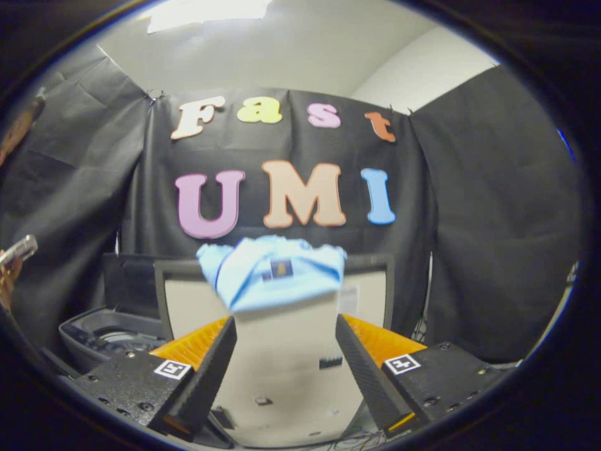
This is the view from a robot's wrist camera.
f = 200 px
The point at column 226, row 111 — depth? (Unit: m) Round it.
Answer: 0.83
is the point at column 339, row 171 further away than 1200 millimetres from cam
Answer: No
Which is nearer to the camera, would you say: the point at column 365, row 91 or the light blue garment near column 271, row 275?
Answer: light blue garment near column 271, row 275
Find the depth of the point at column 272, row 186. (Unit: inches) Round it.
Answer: 31
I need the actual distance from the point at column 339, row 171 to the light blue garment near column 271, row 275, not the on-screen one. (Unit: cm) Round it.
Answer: 74
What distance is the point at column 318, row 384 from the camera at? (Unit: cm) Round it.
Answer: 25
